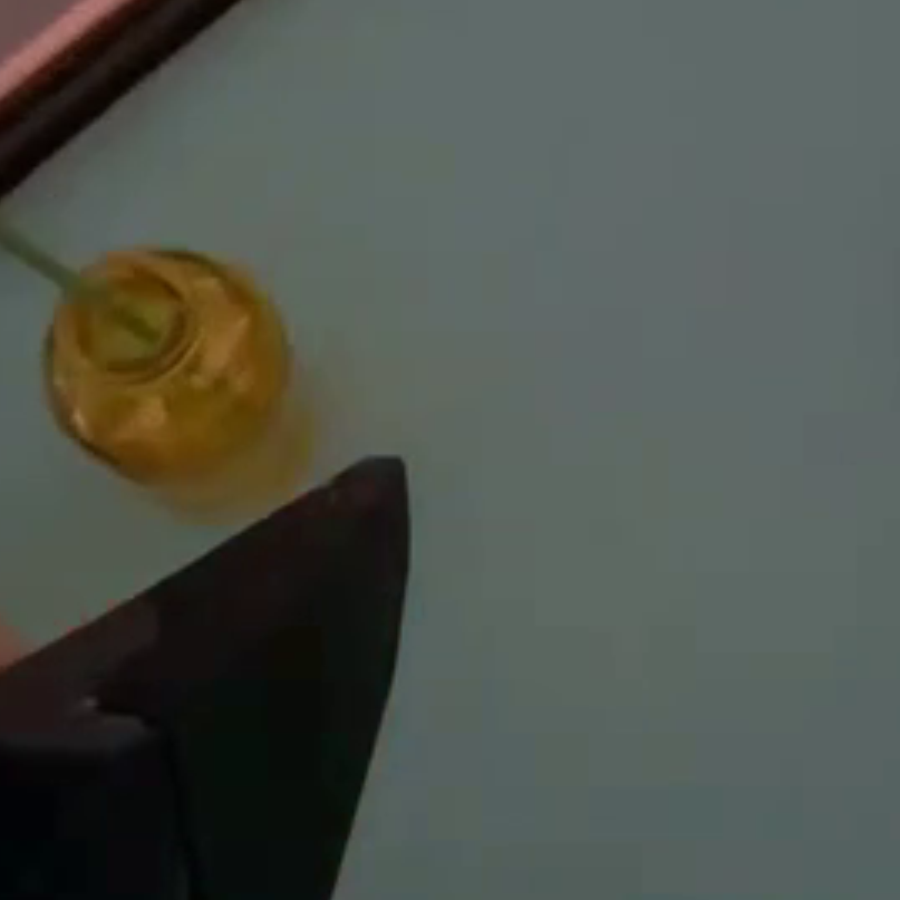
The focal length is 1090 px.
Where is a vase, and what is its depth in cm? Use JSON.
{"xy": [162, 369], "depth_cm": 28.2}
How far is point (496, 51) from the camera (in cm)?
43.2
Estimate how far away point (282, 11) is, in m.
0.42
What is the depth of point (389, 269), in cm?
40.1
